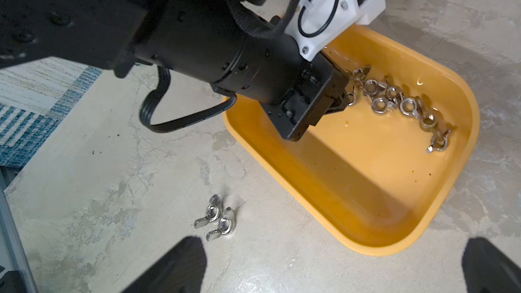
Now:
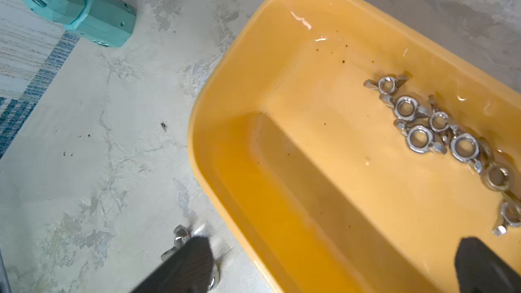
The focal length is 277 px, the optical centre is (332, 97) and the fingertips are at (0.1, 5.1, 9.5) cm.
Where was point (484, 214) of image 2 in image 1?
[421, 146]
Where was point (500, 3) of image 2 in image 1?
[427, 21]
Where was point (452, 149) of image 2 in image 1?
[400, 109]
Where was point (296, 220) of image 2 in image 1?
[302, 168]
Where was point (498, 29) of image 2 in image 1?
[426, 36]
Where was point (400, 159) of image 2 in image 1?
[368, 119]
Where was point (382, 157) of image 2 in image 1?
[356, 120]
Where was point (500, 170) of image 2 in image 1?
[429, 116]
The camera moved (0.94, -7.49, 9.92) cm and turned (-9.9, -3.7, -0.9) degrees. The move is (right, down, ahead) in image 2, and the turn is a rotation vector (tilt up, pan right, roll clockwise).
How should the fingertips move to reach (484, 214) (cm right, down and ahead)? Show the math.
In image 1: (421, 146)
Lens distortion: small
Without the rotation = (421, 146) rotated by (9.9, 3.7, 0.9) degrees = (439, 100)
Shift in y = 100 - 214 = -114 px
Pixels from centre = 100 - 97 = 3 px
Depth = (focal length * move down - pixels from centre * move ahead) / shift = (277 * (-7.49) - 3 * 9.92) / (-114) = (-2074.73 - 29.76) / (-114) = -2104.49 / (-114) = 18.5 cm
Right of the camera: about 10.3 cm
Down from the camera: about 7.2 cm
From the fingertips = (right, down, depth) - fingertips = (10.3, 7.2, 18.5) - (0.1, 5.1, 9.5) = (10.2, 2.1, 9.0) cm
Would the fingertips close on that exact spot? no
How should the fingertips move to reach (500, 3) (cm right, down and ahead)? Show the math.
In image 1: (427, 21)
Lens distortion: small
Without the rotation = (427, 21) rotated by (9.9, 3.7, 0.9) degrees = (456, -35)
Shift in x = 456 - 500 = -44 px
Pixels from centre = 456 - 332 = 124 px
Depth = (focal length * move right - pixels from centre * move ahead) / shift = (277 * 0.94 - 124 * 9.92) / (-44) = (260.38 - 1230.08) / (-44) = -969.7 / (-44) = 22.0 cm
Right of the camera: about 13.4 cm
Down from the camera: about -7.0 cm
From the fingertips = (right, down, depth) - fingertips = (13.4, -7.0, 22.0) - (0.1, 5.1, 9.5) = (13.3, -12.1, 12.5) cm
Would the fingertips close on that exact spot? no
